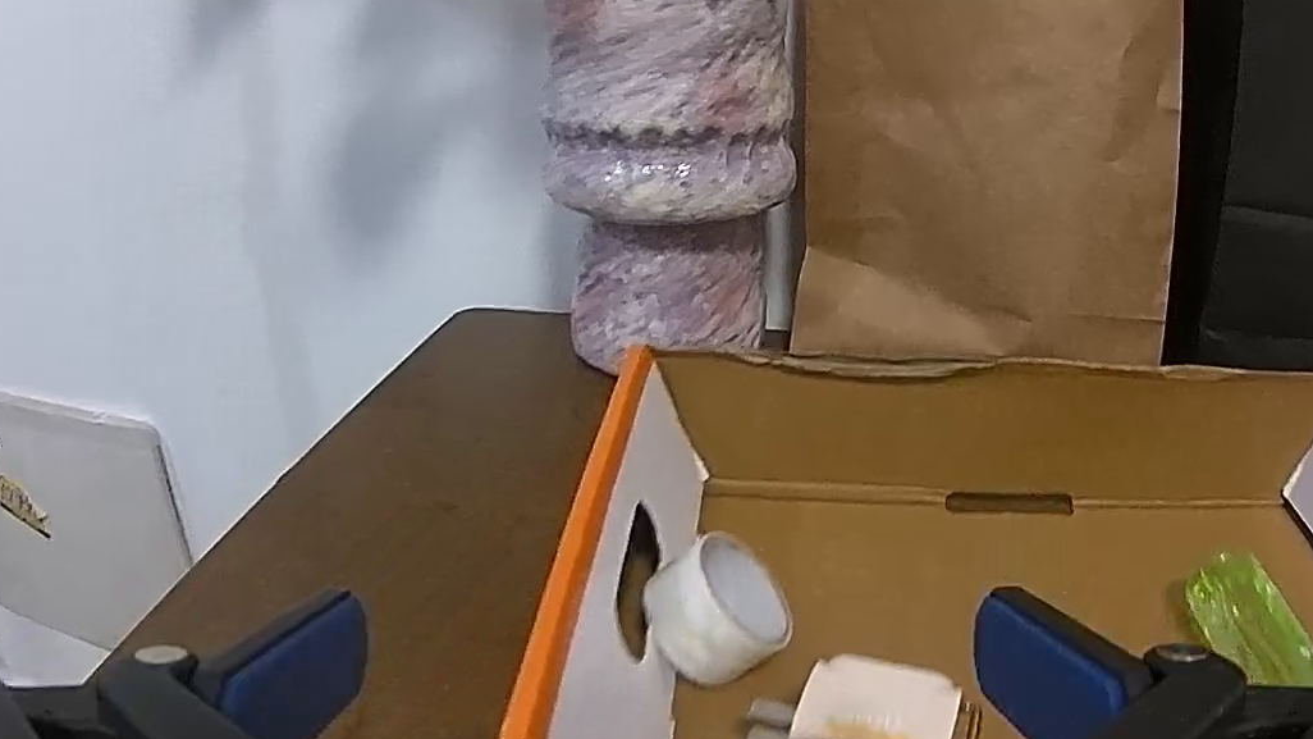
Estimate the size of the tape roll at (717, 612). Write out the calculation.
Real size ≈ 4.2 cm
Edges: (674, 560), (757, 664)
Size in pixels = √((757 − 674)² + (664 − 560)²) = 133 px
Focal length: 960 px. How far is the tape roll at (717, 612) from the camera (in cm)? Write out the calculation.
Distance = focal length × real size / size in pixels = 960 × 4.2 / 133 = 30.3 cm
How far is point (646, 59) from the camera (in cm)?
43.1
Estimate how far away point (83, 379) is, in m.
0.789
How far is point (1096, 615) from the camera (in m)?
0.333
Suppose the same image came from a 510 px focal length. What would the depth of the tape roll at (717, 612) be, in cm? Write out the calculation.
Distance = focal length × real size / size in pixels = 510 × 4.2 / 133 = 16.1 cm
